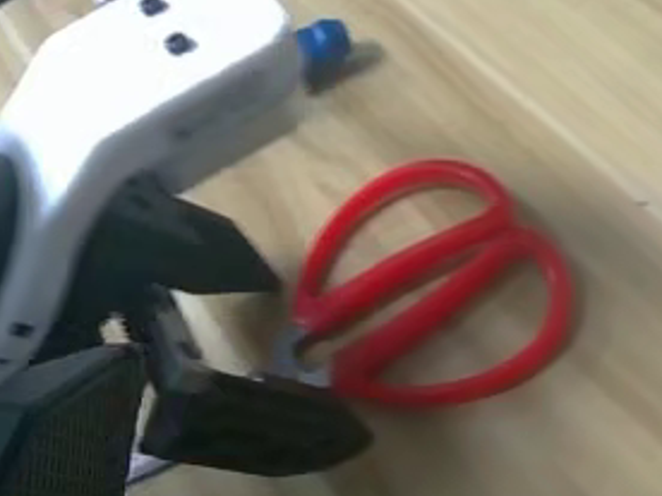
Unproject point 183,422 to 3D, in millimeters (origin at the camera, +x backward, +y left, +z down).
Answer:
(-218, 34, 40)

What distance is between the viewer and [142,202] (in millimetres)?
223

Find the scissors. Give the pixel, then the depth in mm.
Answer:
[437,295], 298 mm

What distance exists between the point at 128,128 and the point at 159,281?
0.176ft

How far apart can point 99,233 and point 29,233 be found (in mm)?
18

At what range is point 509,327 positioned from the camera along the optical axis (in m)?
0.291

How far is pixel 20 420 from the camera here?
78 millimetres

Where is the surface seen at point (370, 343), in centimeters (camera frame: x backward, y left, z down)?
(-29.5, -1.3, 3.0)

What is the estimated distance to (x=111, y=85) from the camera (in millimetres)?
196

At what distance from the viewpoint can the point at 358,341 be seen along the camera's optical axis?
0.298 m

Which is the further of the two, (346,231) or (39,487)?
(346,231)

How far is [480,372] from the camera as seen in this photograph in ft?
0.931

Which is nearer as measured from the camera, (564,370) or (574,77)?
(564,370)

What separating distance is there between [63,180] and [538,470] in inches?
6.00

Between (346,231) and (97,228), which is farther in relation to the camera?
(346,231)

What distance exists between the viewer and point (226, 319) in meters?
0.324

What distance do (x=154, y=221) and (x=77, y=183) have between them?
36mm

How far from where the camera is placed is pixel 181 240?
23.4 cm
